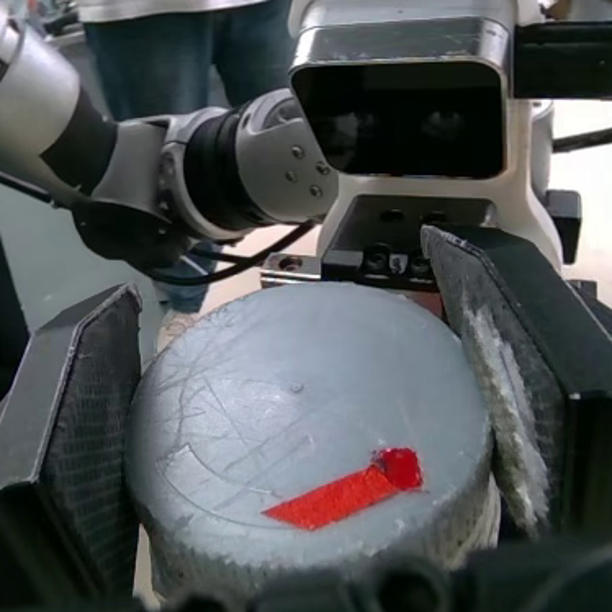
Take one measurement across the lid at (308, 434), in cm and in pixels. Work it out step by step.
Actual span ≈ 4.4 cm
Opposite edges: (127, 459), (485, 410)
Span in pixels = √((485 - 127)² + (459 - 410)²) = 361 px
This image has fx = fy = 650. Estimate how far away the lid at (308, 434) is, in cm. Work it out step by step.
Depth = focal length · actual span / span in pixels = 650 · 4.4 / 361 = 7.9 cm
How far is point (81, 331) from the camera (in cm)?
8.3
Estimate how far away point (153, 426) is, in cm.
8.4
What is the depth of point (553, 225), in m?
0.17
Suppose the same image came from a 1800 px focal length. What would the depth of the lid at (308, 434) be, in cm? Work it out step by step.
Depth = focal length · actual span / span in pixels = 1800 · 4.4 / 361 = 21.9 cm
